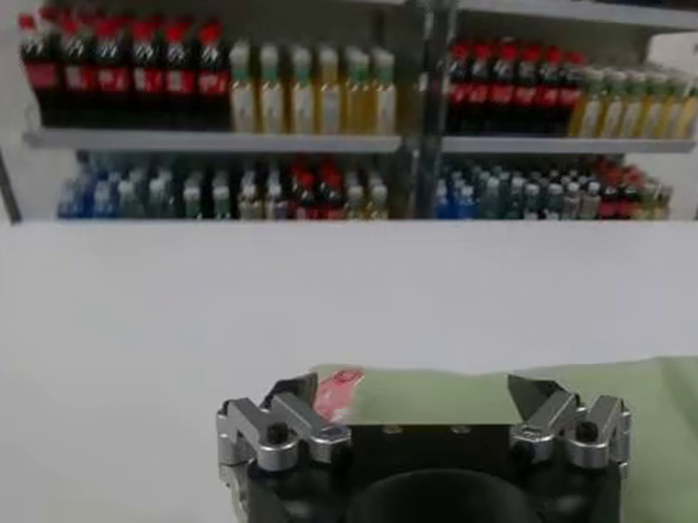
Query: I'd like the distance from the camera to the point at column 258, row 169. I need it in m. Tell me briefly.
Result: Somewhere near 1.41 meters.
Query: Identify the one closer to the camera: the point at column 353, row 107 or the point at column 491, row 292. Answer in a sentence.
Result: The point at column 491, row 292 is closer.
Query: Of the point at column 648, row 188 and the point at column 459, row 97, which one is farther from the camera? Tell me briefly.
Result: The point at column 648, row 188.
